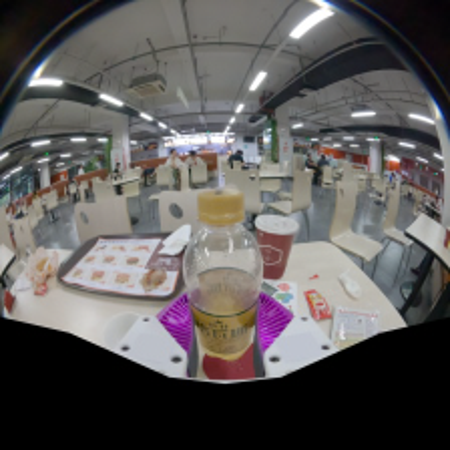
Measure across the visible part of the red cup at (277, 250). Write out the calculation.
Physical size ≈ 13.5 cm
Edges: (277, 215), (277, 278)
Size in the image = 278 - 215 = 63 px
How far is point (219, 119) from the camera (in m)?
6.91
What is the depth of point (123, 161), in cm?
582.8
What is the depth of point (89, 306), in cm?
25.4
